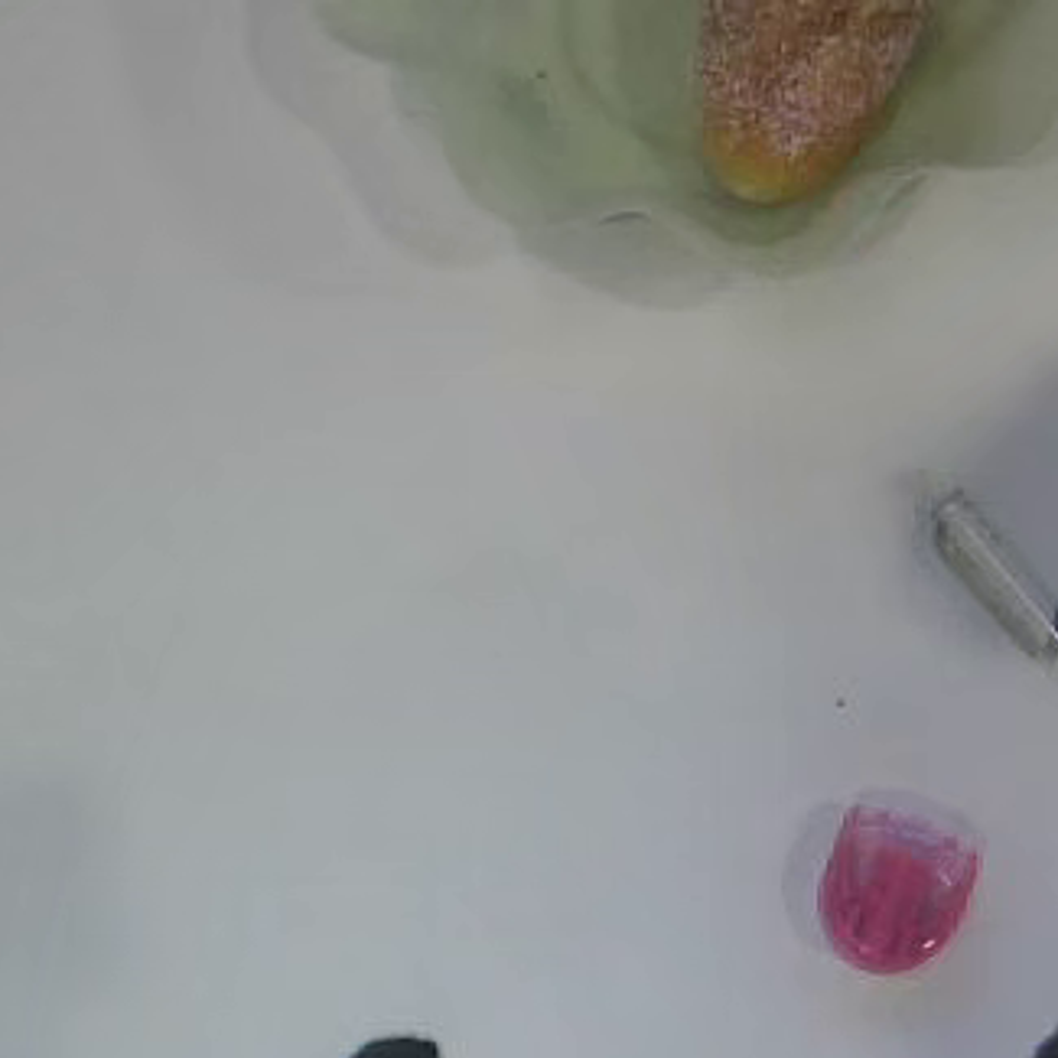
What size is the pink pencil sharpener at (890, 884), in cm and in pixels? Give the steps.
Physical size: about 3.7 cm
Opposite edges: (827, 863), (966, 910)
Size in pixels = sqrt((966 - 827)^2 + (910 - 863)^2) = 147 px
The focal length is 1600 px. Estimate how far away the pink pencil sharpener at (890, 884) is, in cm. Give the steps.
Distance from the camera = focal length * physical size / size in pixels = 1600 * 3.7 / 147 = 40.3 cm
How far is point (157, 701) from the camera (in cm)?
43.7
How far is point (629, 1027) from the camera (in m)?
0.416
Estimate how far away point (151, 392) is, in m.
0.457
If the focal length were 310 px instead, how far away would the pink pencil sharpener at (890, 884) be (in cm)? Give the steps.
Distance from the camera = focal length * physical size / size in pixels = 310 * 3.7 / 147 = 7.8 cm
